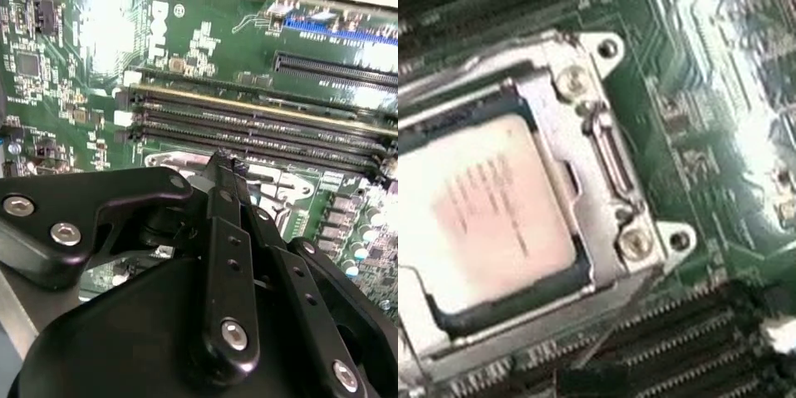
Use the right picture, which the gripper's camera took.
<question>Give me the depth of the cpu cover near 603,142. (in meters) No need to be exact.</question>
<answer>0.20 m.</answer>
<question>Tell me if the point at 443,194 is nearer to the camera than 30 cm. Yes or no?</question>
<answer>Yes.</answer>
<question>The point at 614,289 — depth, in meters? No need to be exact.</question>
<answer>0.20 m.</answer>
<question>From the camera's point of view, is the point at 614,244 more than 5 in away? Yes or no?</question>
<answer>Yes.</answer>
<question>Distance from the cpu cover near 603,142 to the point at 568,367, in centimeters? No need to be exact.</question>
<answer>6 cm.</answer>
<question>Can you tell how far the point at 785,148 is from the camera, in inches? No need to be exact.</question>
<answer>8 in.</answer>
